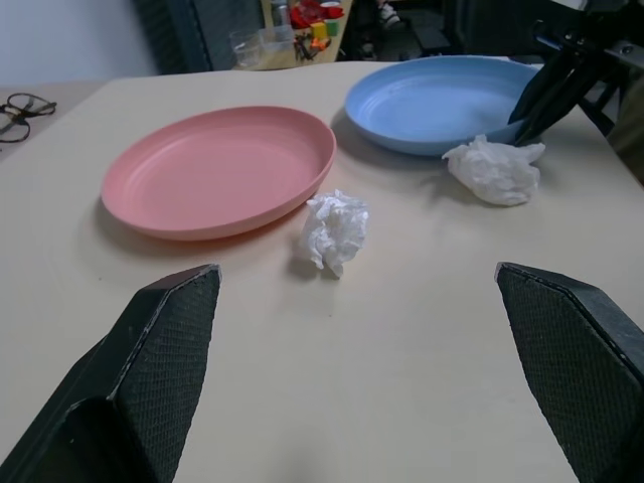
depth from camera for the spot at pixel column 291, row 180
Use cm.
Somewhere near 32.3 centimetres.
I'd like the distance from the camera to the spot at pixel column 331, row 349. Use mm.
Somewhere near 208 millimetres.
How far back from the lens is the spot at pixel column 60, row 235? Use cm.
Estimated at 31.2 centimetres.
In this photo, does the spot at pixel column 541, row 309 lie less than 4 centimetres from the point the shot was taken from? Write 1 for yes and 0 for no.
0
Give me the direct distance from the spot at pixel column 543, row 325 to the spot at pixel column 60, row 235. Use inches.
It's about 13.5 inches.
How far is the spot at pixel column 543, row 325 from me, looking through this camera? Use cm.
Depth: 8.2 centimetres.
